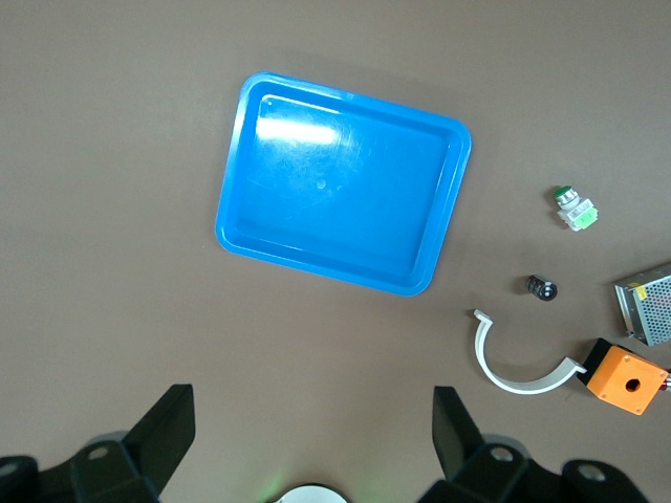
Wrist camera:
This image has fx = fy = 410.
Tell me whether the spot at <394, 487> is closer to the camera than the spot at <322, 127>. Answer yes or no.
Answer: No
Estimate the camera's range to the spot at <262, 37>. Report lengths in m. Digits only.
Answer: 0.58
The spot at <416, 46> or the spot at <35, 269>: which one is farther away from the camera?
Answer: spot at <35, 269>
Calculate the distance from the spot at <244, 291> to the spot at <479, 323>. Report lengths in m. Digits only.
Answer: 0.38
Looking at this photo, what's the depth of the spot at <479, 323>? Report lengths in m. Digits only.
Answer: 0.65
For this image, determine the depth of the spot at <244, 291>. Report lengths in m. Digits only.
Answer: 0.65
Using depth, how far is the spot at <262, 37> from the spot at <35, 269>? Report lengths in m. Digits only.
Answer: 0.52
